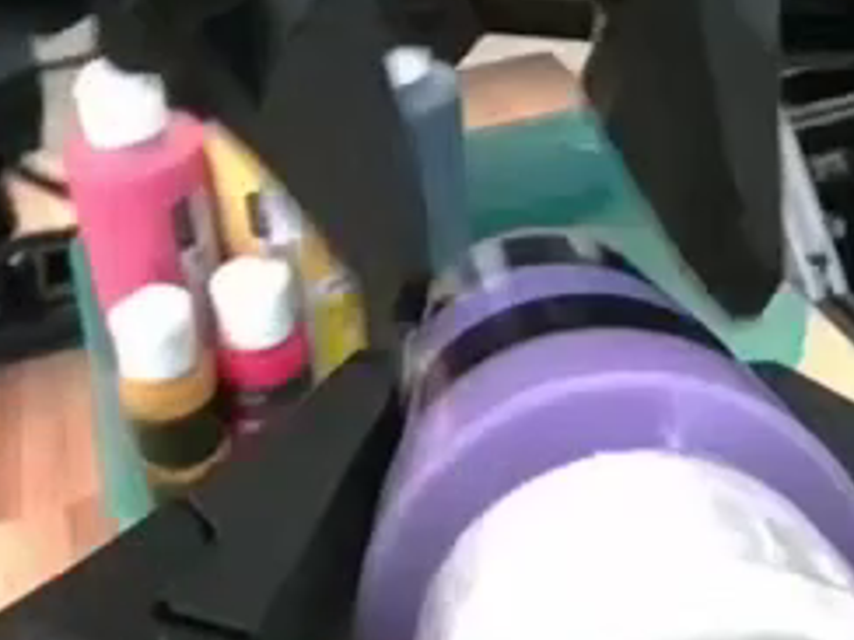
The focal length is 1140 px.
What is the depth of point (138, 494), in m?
0.39
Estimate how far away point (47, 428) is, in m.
0.47
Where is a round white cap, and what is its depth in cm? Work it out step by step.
Location: (148, 320)
Edges: (152, 285), (152, 379)
Size in pixels = 379 − 285 = 94 px
Actual size ≈ 3.1 cm
Depth = focal length × actual size / size in pixels = 1140 × 3.1 / 94 = 37.6 cm
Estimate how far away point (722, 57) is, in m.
0.15
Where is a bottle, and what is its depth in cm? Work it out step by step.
Location: (141, 190)
Edges: (72, 190), (204, 175)
Size in pixels = √((204 − 72)² + (190 − 175)²) = 133 px
Actual size ≈ 4.5 cm
Depth = focal length × actual size / size in pixels = 1140 × 4.5 / 133 = 38.6 cm
